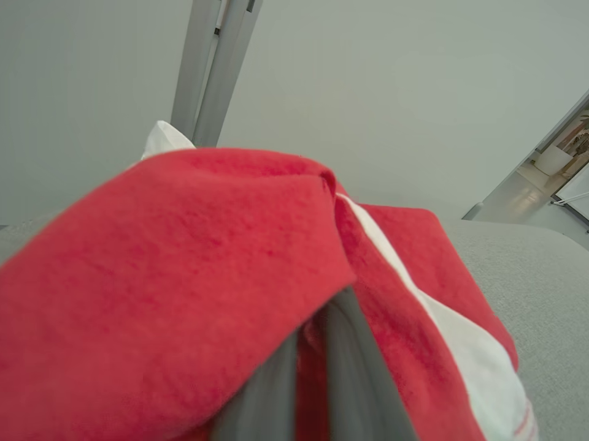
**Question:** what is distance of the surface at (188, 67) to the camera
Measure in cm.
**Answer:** Roughly 40.5 centimeters.

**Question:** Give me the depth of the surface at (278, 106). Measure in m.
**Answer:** Roughly 0.496 meters.

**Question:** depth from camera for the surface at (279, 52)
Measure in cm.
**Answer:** Roughly 43.7 centimeters.

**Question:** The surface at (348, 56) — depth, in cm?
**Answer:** Roughly 48.0 centimeters.

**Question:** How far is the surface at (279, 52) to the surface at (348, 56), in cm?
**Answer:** Roughly 11.9 centimeters.

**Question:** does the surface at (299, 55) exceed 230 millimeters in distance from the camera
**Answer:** Yes.

